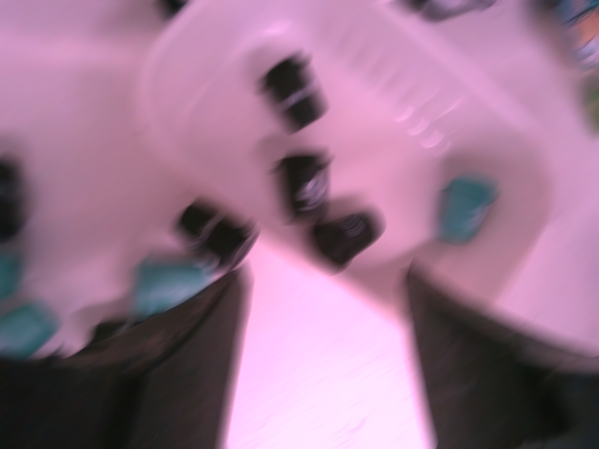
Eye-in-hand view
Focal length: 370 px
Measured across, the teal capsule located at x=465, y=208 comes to 29 millimeters.
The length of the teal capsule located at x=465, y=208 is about 46 millimeters.
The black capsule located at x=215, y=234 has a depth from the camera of 219 millimeters.
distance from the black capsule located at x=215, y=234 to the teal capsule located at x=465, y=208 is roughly 175 millimeters
